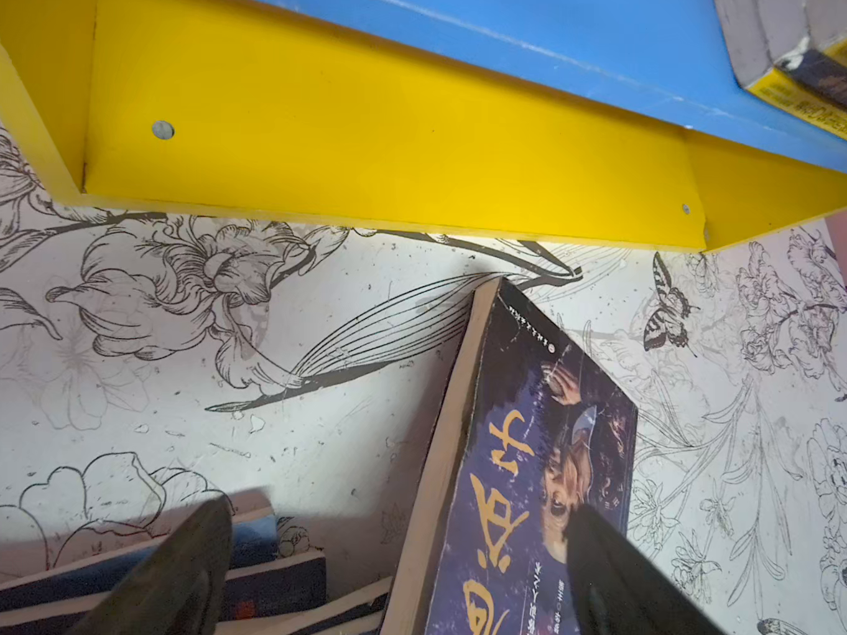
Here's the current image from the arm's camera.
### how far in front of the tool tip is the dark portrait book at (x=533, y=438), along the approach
11.1cm.

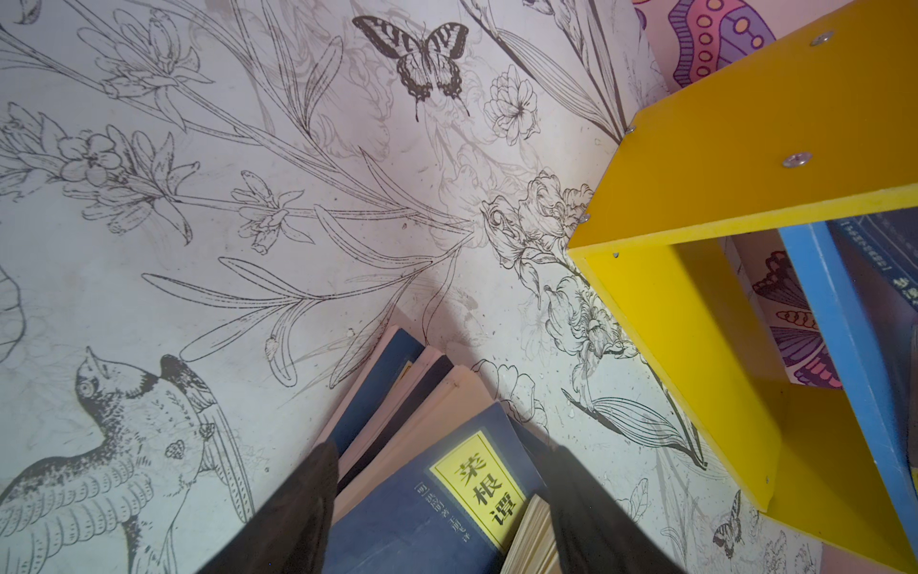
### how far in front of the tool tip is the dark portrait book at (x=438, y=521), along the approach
3.6cm.

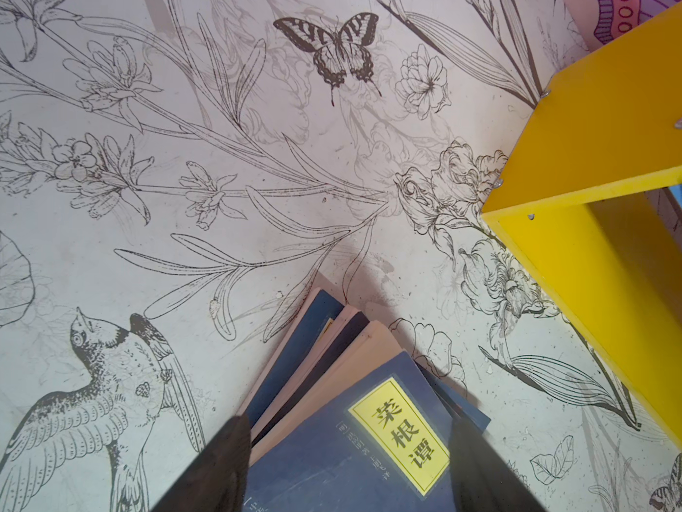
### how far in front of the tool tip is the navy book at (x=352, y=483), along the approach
5.7cm.

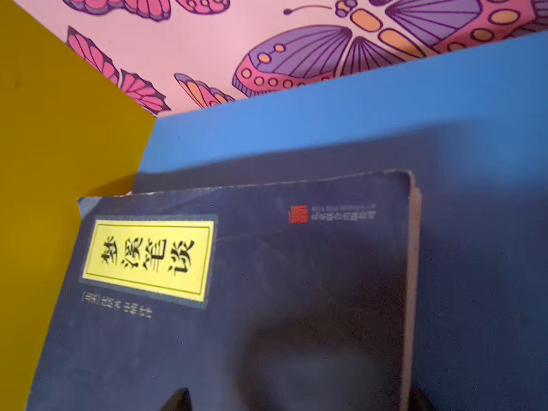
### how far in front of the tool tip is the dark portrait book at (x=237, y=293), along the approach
3.0cm.

